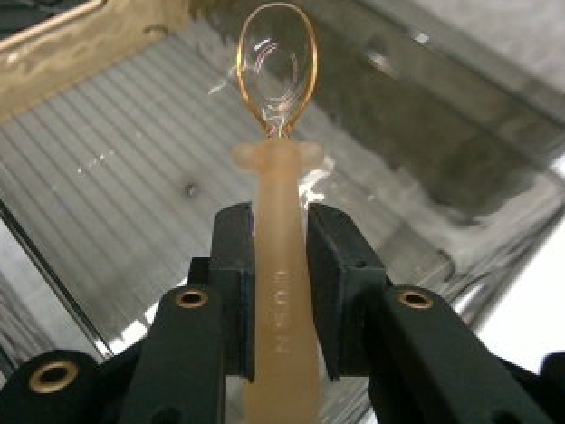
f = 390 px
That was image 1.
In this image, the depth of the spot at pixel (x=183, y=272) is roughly 7.6 inches.
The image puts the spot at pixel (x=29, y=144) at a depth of 8.5 inches.
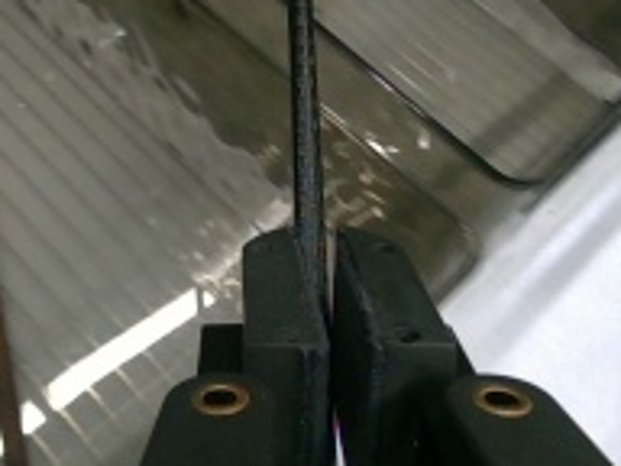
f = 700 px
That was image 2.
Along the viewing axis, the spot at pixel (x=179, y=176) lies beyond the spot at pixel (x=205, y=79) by 1.4 inches.
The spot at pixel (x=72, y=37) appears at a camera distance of 10.4 inches.
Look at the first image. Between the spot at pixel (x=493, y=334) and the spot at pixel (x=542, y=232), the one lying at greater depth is the spot at pixel (x=493, y=334).
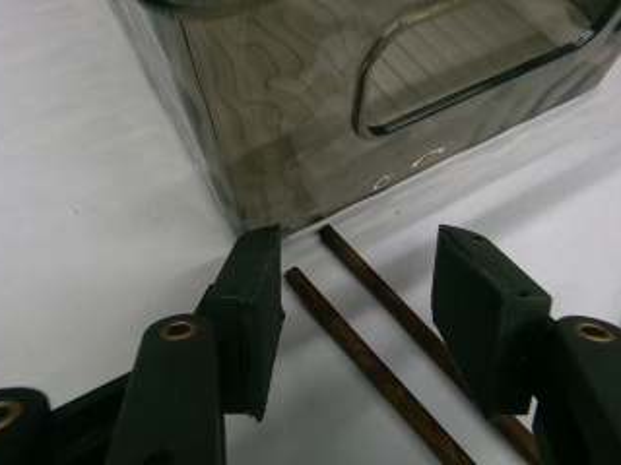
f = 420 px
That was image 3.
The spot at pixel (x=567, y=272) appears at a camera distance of 4.8 inches.
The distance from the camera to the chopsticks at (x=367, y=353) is 4.4 inches.
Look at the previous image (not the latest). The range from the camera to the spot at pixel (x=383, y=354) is 3.0 inches.
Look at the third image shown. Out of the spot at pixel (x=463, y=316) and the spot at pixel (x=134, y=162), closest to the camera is the spot at pixel (x=463, y=316).
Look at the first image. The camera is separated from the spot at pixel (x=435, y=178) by 8.3 inches.
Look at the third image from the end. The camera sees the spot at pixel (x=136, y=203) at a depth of 8.1 inches.
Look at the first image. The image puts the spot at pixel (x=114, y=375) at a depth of 2.4 inches.
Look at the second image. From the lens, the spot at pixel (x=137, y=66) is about 9.6 inches away.
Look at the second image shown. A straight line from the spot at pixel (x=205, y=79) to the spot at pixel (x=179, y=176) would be 1.9 inches long.
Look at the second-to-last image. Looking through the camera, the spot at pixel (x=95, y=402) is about 8.2 inches away.
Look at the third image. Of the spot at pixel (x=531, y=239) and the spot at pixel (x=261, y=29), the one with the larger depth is the spot at pixel (x=531, y=239).
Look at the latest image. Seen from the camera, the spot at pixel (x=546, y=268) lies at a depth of 4.8 inches.
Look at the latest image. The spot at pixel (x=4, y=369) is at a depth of 4.4 inches.
